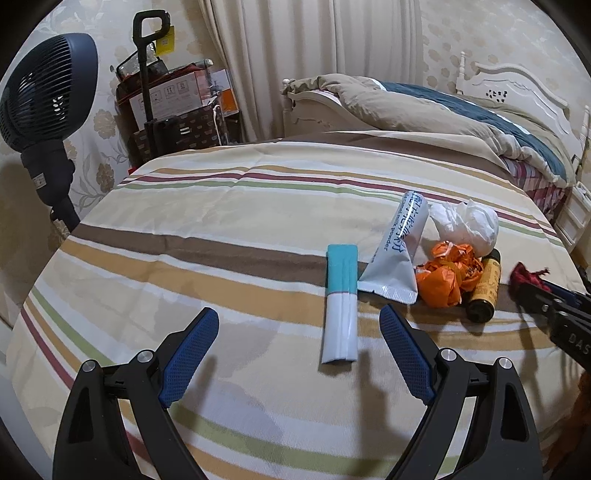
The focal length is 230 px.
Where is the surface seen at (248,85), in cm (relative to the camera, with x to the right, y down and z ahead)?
(-37.6, -123.8, 148.3)

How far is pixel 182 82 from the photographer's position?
71.5 centimetres

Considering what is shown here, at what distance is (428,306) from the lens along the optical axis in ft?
0.452

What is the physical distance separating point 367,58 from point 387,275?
90.31 inches

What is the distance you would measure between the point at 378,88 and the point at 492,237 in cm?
102.9

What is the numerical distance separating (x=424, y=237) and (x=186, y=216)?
24.7 cm

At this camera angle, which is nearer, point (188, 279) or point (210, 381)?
point (210, 381)

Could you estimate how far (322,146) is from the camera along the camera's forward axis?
343mm

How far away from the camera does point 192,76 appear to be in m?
0.711

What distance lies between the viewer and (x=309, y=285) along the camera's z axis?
0.528 ft

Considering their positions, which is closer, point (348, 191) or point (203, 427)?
point (203, 427)

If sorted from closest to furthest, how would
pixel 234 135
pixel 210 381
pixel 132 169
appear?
pixel 210 381 → pixel 132 169 → pixel 234 135

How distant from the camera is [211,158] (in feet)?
1.134

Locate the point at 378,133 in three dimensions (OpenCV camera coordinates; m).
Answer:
(0.142, -0.185, 0.345)

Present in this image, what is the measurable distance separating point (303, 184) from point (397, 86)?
3.876 feet

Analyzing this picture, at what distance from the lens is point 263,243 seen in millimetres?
196

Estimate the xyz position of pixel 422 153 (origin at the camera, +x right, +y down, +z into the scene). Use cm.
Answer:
(21.0, -14.6, 31.6)

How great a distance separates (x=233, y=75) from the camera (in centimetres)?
136.4

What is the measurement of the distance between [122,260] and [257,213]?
0.517 feet

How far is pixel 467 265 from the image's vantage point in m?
0.123

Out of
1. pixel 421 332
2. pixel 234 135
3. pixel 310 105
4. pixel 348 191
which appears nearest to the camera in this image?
pixel 421 332

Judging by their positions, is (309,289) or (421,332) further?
(309,289)

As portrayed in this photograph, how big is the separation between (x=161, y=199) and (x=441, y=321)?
1.115ft
